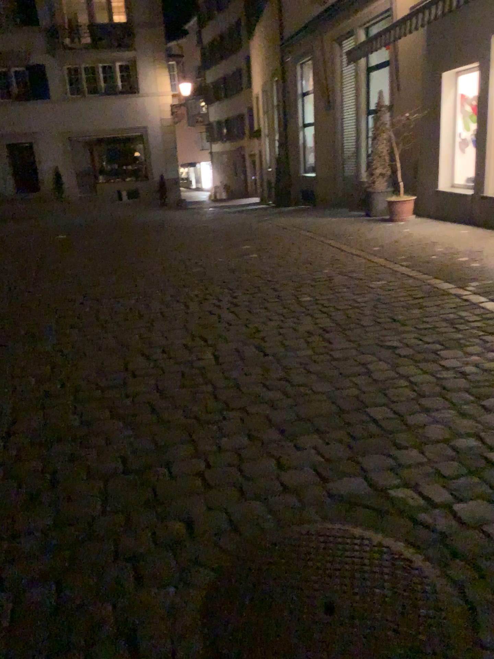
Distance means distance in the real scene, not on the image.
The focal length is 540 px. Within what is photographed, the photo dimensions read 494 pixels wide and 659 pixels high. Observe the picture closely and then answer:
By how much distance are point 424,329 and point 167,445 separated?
212cm

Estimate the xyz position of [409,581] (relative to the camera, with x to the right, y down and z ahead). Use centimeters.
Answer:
(49, 78, 163)

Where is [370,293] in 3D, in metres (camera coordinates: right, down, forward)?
(1.10, -0.25, 4.82)

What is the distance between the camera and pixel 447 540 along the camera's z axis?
180 cm

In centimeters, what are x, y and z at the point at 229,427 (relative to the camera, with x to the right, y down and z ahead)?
(-8, 50, 261)

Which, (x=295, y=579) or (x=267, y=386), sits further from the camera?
(x=267, y=386)

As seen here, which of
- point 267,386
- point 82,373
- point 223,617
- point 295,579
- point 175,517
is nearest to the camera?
point 223,617

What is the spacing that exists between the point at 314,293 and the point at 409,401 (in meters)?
2.29

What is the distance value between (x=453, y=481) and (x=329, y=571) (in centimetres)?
71

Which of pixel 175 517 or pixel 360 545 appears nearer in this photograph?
pixel 360 545

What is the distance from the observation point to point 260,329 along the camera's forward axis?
404 cm

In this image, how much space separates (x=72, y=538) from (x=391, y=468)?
49.1 inches

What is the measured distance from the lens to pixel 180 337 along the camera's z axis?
3.97 meters

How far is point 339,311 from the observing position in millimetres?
4348

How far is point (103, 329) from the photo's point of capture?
4219 mm

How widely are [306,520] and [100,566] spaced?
2.33ft

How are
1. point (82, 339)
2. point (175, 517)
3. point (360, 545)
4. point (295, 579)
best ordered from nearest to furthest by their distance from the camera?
point (295, 579) → point (360, 545) → point (175, 517) → point (82, 339)

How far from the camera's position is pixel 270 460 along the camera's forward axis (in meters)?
2.31

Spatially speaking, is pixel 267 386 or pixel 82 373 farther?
pixel 82 373

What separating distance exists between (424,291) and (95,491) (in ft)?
11.7

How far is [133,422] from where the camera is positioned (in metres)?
2.73

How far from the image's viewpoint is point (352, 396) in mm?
2867

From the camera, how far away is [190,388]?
3.08m
